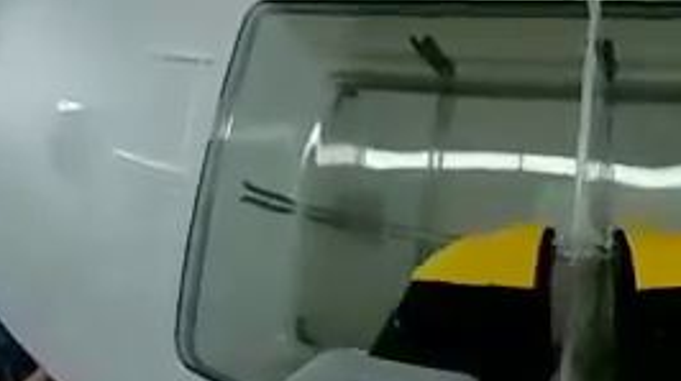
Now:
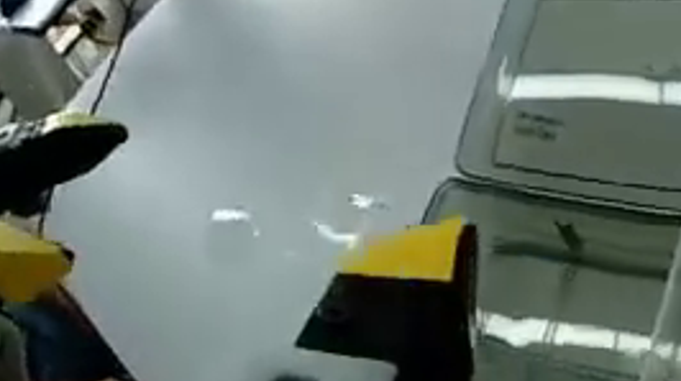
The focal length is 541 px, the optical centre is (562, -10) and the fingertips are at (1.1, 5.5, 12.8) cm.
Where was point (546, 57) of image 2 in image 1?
out of view
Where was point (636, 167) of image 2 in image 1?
out of view
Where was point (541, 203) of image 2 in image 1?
[386, 12]
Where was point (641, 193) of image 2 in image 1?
out of view
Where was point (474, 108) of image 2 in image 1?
out of view
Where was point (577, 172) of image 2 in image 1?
out of view
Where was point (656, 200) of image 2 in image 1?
out of view
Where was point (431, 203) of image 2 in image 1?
[240, 35]
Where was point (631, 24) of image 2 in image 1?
out of view
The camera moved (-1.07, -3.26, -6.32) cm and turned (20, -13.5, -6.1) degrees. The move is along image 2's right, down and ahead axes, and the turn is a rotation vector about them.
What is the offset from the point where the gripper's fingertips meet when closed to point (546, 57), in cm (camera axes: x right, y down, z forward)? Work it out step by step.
Same point in image 1: out of view, so can't triangulate
Depth by eye ≈ 26.3 cm
Right of the camera = (x − centre x) × depth ÷ focal length = (546 − 562) × 26.3 ÷ 541 = -0.8 cm
Down from the camera = (y − centre y) × depth ÷ focal length = (57 − (-10)) × 26.3 ÷ 541 = 3.3 cm
From the fingertips = (right, down, depth) − fingertips = (-0.8, 3.3, 26.3) − (1.1, 5.5, 12.8) = (-1.9, -2.2, 13.5) cm
Between the fingers? no
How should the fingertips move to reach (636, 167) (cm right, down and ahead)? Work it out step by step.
Same point in image 1: out of view, so can't triangulate
Depth by eye ≈ 21.7 cm
Right of the camera ≈ 3.1 cm
Down from the camera ≈ 7.4 cm
From the fingertips = (right, down, depth) − fingertips = (3.1, 7.4, 21.7) − (1.1, 5.5, 12.8) = (2.0, 1.9, 8.9) cm
Between the fingers? no
